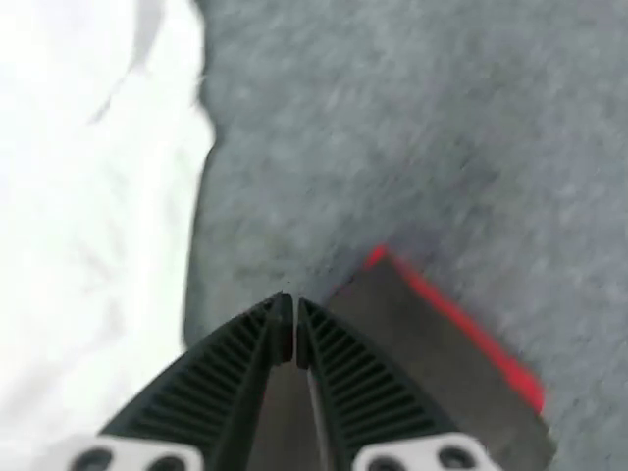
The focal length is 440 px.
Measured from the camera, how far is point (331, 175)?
0.236m

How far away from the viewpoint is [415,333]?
221 mm

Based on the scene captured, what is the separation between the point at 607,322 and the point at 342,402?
0.286 metres

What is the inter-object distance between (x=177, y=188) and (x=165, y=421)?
0.151 metres

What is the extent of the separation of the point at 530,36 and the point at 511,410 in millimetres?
210

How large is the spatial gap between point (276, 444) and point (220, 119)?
159 mm

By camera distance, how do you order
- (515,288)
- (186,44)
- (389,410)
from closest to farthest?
(389,410) < (186,44) < (515,288)

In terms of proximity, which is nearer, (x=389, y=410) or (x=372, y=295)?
(x=389, y=410)

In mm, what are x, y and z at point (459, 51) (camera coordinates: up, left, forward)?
(103, -76, 248)

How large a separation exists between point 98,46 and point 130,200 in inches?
2.76

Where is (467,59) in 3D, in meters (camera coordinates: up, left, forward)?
(0.099, -0.081, 0.249)

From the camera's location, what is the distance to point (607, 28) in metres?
0.273

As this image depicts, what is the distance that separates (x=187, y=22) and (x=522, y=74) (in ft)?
0.616

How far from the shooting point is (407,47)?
0.239 meters

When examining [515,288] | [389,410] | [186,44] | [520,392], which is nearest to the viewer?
[389,410]

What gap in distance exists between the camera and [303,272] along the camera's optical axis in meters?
0.239

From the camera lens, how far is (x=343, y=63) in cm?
23.0

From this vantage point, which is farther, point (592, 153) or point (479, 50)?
point (592, 153)

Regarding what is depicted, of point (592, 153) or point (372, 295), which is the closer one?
point (372, 295)

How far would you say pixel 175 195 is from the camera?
0.710 feet

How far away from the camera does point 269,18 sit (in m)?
0.218

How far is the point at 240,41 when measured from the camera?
8.48 inches

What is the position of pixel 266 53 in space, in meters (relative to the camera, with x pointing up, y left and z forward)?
(0.090, 0.028, 0.219)
